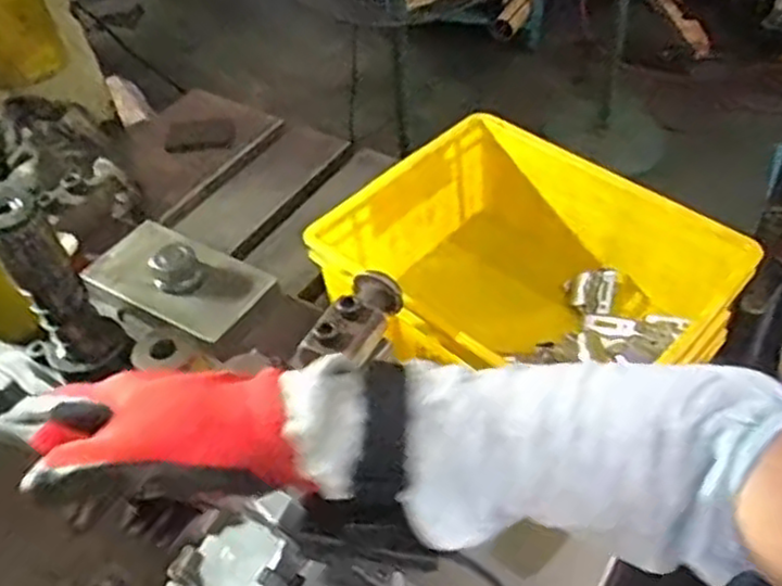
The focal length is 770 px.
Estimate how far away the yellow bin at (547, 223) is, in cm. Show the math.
Edge pixels: (358, 190), (710, 359)
Actual size ~ 37.2 cm
Apparent size = sqrt((710 - 358)**2 + (359 - 190)**2) = 390 px
Depth = focal length * actual size / apparent size = 770 * 37.2 / 390 = 73.4 cm
